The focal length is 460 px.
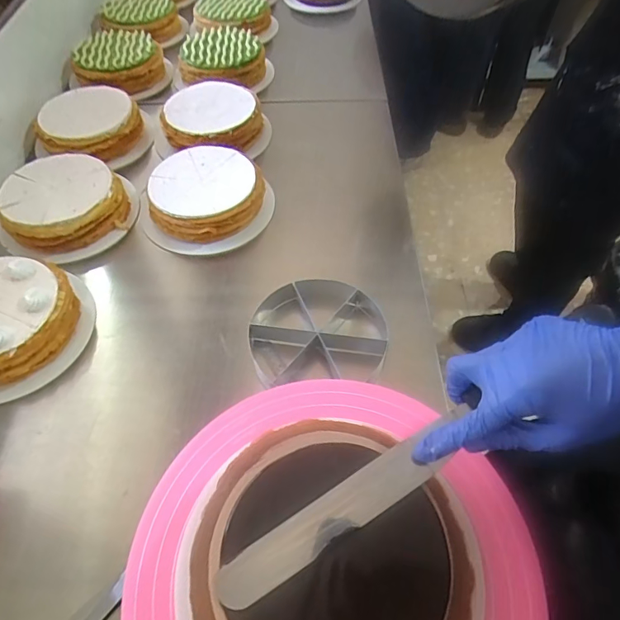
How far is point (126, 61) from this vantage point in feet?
3.055

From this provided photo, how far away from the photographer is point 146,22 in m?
1.034

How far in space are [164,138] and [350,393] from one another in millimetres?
644

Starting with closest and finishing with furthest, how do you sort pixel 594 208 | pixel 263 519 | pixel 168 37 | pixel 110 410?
pixel 263 519 < pixel 110 410 < pixel 594 208 < pixel 168 37

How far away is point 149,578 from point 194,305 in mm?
362

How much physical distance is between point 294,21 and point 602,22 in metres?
0.757

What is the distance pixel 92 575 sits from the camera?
0.458 meters

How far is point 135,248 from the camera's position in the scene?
710mm

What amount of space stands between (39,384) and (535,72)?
8.134ft

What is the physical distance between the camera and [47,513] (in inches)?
19.20

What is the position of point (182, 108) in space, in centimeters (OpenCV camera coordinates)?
(-23.0, -36.2, 82.6)

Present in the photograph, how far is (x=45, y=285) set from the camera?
59.5 centimetres

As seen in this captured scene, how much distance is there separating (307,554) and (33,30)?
1102 mm

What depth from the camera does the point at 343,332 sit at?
60.9cm

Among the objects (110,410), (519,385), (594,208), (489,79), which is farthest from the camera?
(489,79)

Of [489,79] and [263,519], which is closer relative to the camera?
[263,519]

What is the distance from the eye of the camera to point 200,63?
91.6 cm

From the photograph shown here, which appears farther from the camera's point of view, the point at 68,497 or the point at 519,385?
the point at 68,497

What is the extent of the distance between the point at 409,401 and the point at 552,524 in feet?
0.464

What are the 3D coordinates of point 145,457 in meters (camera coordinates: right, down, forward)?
(-0.183, 0.165, 0.514)

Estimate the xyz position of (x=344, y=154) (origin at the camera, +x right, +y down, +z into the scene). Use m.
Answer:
(0.076, -0.338, 1.002)

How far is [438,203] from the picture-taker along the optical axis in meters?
1.713
